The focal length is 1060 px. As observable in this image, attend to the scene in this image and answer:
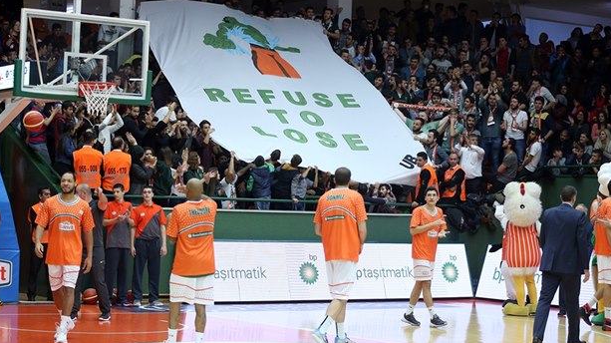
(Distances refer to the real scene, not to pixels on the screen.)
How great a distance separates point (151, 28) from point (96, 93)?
6.70 m

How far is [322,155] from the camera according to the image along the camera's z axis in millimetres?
21875

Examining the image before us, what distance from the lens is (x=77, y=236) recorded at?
44.1ft

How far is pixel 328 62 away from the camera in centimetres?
2461

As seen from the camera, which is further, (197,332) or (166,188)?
(166,188)

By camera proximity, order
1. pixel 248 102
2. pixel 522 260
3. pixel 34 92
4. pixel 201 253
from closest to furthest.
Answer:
pixel 201 253, pixel 34 92, pixel 522 260, pixel 248 102

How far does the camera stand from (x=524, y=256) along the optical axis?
18814 mm

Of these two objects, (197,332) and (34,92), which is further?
(34,92)

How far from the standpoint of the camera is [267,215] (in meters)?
20.6

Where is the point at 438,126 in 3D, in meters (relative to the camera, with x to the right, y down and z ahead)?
(2.93, -1.00, 23.39)

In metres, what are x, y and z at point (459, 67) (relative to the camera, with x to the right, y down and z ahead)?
(3.76, -2.53, 25.72)

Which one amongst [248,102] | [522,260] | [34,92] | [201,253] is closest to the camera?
[201,253]

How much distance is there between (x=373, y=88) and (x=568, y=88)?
19.1 ft

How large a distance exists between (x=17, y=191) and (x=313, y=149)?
6.00 m

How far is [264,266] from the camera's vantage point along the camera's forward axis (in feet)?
65.3

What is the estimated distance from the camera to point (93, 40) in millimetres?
16702

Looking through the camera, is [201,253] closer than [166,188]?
Yes

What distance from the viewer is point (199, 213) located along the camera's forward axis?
1240cm

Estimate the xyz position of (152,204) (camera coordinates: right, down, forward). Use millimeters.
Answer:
(-2612, 568, 17999)

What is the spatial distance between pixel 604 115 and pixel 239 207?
8967 mm

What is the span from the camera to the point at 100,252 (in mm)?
16202

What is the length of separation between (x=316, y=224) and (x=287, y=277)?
22.2 ft

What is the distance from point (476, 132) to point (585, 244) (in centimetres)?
993
